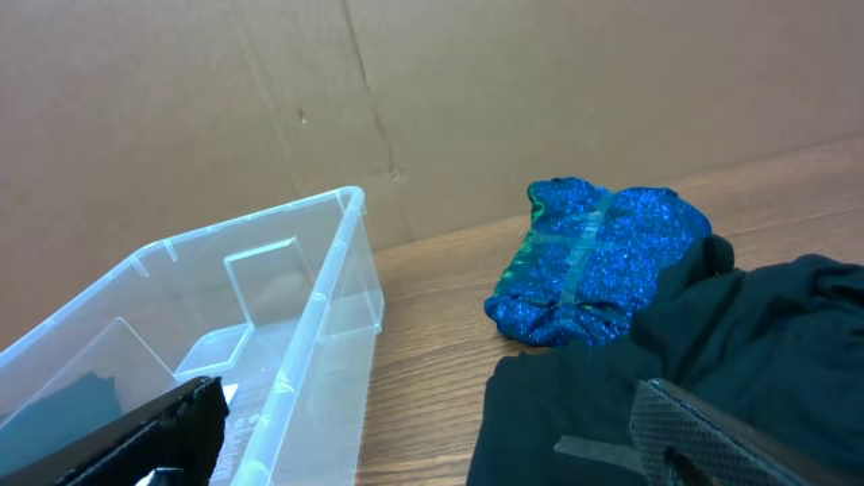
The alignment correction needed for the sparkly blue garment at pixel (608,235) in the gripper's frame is 166 mm to the right and 93 mm down.
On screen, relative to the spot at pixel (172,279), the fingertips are lower.
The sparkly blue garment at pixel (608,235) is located 357 mm from the end effector's fingertips.
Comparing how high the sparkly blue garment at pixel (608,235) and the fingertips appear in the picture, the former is higher.
